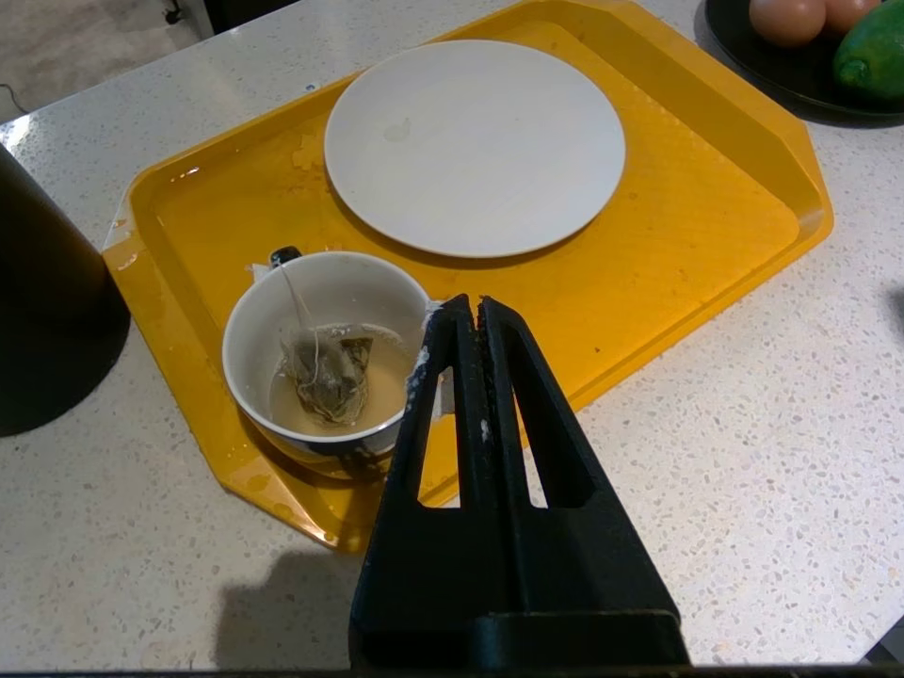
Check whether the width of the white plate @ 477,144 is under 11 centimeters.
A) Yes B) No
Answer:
B) No
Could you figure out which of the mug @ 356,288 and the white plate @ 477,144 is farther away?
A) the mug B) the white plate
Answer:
B) the white plate
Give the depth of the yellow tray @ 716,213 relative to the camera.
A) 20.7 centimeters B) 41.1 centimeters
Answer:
B) 41.1 centimeters
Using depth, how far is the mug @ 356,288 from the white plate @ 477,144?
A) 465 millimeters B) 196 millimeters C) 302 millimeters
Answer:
B) 196 millimeters
